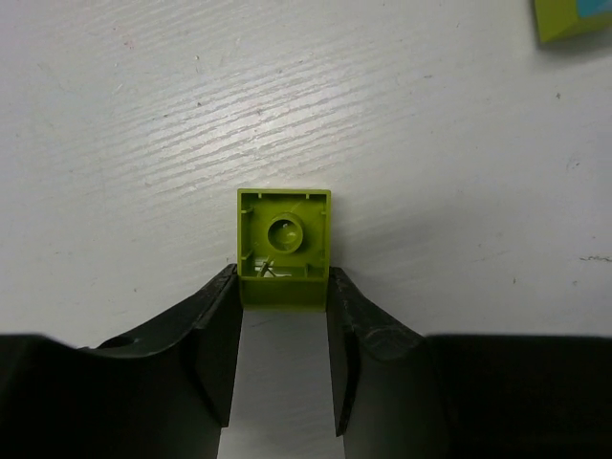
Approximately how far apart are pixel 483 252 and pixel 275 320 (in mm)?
89

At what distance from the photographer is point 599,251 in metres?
0.149

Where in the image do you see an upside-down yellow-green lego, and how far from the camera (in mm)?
[284,239], 138 mm

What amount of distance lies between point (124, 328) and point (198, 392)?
0.305ft

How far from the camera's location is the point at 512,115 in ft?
0.475

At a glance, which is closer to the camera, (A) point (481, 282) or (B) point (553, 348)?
(B) point (553, 348)

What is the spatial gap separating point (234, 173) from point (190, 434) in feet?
0.321

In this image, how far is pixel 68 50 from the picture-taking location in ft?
0.479

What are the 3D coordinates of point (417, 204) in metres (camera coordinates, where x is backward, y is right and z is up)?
(-0.149, 0.047, 0.011)

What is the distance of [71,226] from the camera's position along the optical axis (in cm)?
15.3

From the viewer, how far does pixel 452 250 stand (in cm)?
15.1

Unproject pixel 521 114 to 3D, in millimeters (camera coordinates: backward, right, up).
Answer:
(-145, 87, 46)

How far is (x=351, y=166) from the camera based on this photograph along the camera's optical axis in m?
0.148

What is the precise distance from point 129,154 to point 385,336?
12.4 centimetres

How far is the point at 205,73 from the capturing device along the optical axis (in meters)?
0.146

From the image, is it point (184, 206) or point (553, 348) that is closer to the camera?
point (553, 348)

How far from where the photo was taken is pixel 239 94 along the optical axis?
0.146 metres
